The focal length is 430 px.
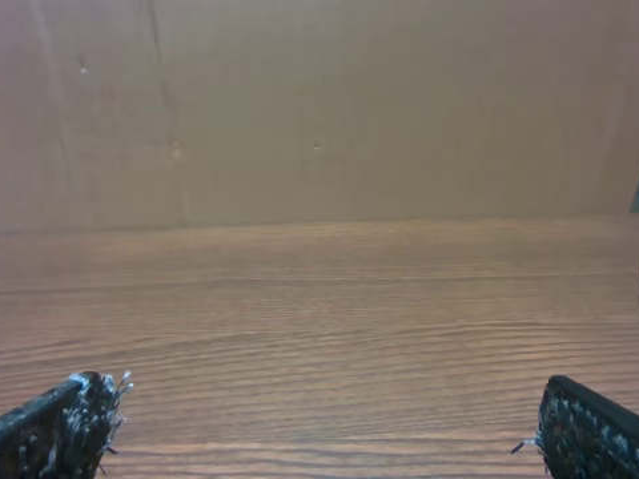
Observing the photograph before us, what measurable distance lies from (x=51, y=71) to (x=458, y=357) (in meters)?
0.58

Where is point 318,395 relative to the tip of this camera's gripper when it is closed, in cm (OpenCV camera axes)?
(-0.3, 8.7, 24.2)

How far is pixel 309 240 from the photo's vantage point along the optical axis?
58.5cm

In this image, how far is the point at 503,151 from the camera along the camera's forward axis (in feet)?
1.95

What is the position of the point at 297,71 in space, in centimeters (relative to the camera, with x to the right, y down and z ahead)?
(-2.8, -21.5, 55.0)

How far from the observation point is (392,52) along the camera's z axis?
54.0 centimetres

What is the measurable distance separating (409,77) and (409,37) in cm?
4.7

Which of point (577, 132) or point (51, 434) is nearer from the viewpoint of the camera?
point (51, 434)

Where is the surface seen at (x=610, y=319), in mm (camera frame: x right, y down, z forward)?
(282, 78, 408)

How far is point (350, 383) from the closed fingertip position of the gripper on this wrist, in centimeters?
26.6

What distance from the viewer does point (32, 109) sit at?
56.9 centimetres

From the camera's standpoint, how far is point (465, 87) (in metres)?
0.56

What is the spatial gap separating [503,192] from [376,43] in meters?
0.28

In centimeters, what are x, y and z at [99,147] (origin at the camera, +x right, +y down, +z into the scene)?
(-29.8, -12.6, 59.1)

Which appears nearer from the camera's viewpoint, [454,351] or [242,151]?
[454,351]

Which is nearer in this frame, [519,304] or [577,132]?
[519,304]

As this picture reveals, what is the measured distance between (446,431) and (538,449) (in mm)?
60

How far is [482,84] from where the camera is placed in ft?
1.83

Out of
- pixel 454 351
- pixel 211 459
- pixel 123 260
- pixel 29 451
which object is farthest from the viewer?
pixel 123 260

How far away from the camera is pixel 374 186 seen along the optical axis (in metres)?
0.62

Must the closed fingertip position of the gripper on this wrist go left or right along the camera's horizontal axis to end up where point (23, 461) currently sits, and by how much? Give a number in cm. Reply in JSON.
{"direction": "left", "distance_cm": 4.8}

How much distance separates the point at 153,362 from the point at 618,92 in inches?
25.64

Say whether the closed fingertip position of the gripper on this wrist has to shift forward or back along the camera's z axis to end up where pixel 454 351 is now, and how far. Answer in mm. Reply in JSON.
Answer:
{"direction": "forward", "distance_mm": 280}

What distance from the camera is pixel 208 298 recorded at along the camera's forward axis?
465mm

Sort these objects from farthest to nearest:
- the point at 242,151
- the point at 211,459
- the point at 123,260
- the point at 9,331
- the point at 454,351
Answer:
the point at 242,151 > the point at 123,260 > the point at 9,331 > the point at 454,351 > the point at 211,459

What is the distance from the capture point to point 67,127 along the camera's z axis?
0.58m

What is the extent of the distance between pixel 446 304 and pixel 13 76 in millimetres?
596
